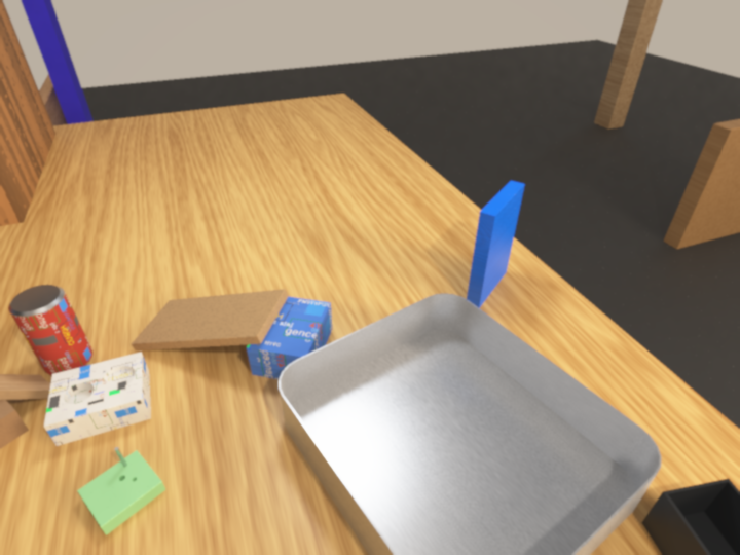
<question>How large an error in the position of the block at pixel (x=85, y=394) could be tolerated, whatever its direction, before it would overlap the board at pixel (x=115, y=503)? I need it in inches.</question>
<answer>2.2 inches.</answer>
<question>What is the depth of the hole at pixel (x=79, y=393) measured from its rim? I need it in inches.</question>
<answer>0.5 inches.</answer>
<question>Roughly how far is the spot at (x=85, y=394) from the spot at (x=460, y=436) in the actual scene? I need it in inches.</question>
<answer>19.4 inches.</answer>
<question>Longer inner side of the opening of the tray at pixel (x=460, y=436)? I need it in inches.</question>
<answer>13.7 inches.</answer>
